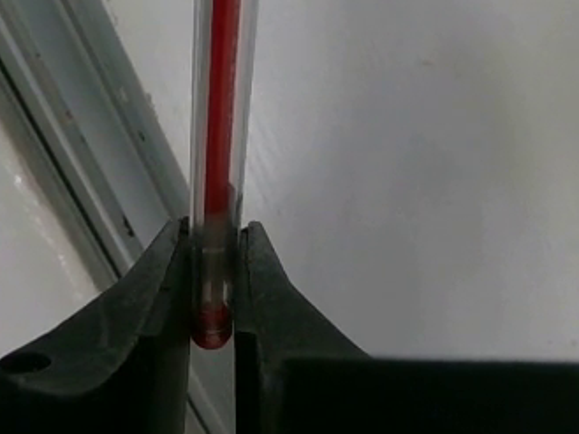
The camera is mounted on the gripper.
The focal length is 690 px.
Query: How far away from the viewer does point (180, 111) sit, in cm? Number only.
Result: 27.9
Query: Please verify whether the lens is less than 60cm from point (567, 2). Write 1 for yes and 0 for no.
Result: 1
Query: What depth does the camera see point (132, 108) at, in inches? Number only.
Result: 11.2
